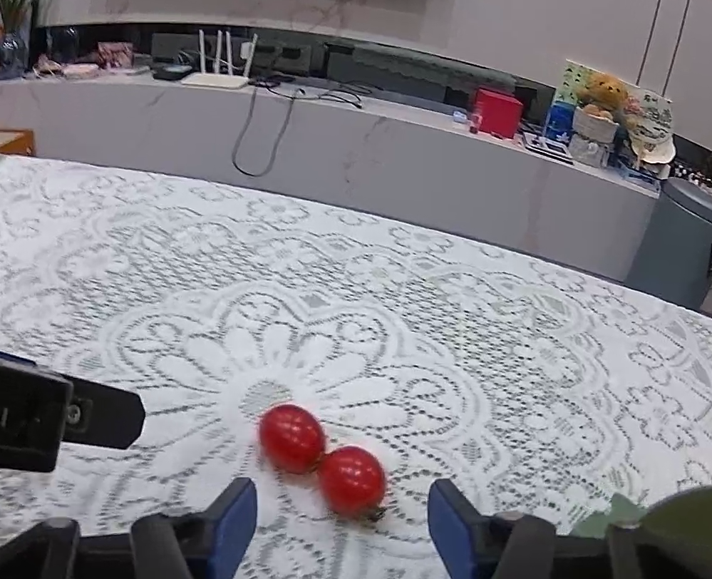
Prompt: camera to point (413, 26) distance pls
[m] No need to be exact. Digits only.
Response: 1.6

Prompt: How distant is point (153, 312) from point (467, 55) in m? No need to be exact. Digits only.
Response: 1.5

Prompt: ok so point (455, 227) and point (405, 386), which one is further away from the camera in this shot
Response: point (455, 227)

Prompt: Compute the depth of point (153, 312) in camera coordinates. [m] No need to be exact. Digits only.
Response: 0.3

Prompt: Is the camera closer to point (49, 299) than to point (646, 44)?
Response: yes

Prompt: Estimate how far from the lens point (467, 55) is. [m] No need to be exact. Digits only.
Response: 1.6

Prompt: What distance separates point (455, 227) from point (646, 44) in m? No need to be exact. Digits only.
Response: 0.9

